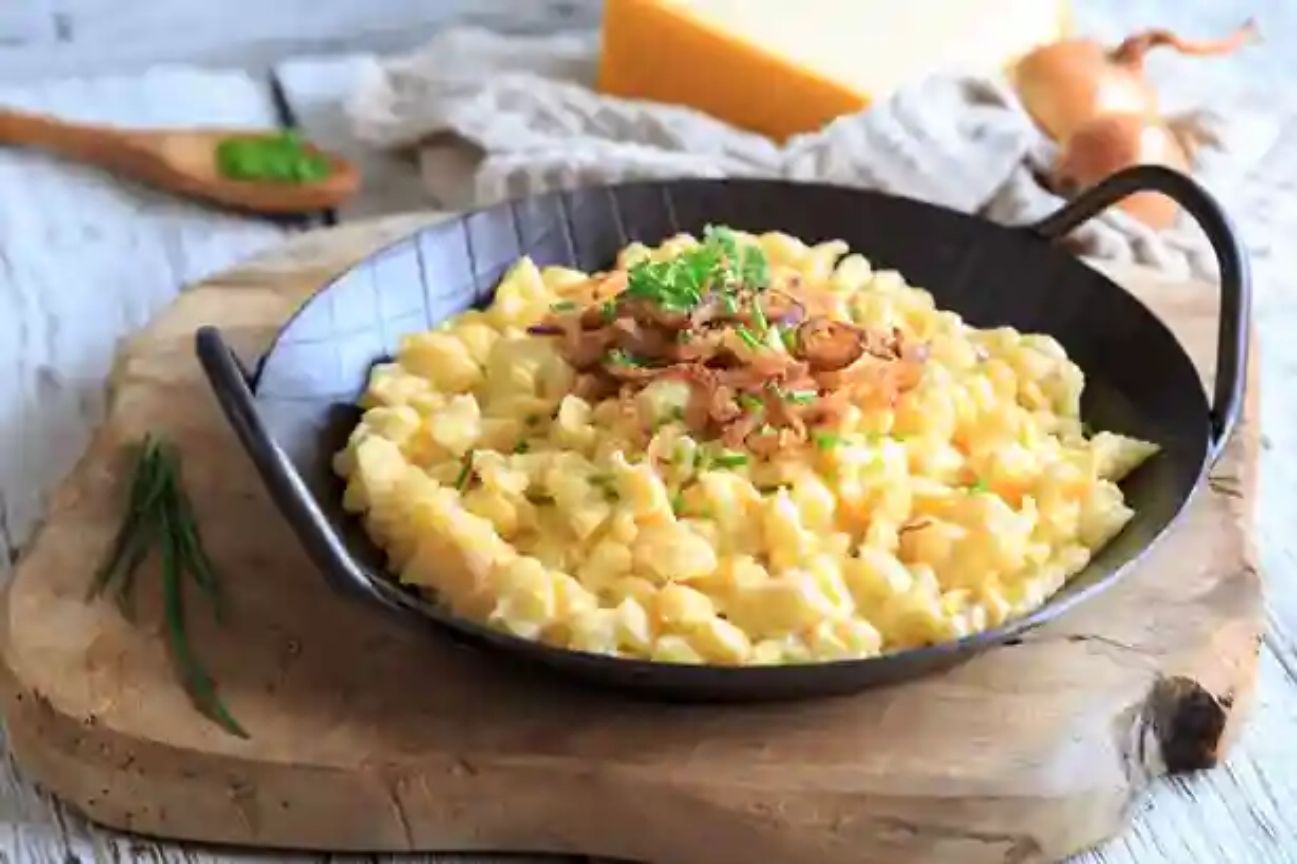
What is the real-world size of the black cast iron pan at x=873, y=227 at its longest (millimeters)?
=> 308 mm
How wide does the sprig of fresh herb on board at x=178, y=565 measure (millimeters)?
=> 34 mm
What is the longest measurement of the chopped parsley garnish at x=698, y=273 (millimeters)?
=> 41 mm
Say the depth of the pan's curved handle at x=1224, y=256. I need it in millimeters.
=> 830 mm
